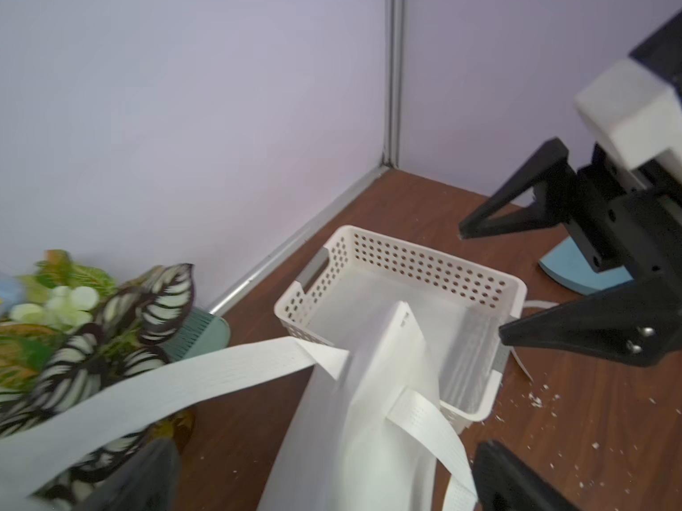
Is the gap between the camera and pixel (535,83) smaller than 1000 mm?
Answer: yep
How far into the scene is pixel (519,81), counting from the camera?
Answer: around 605 mm
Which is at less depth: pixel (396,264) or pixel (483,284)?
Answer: pixel (483,284)
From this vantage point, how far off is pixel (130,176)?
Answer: around 385 mm
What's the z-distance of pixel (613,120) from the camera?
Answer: around 140 mm
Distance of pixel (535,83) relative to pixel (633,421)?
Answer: around 531 mm
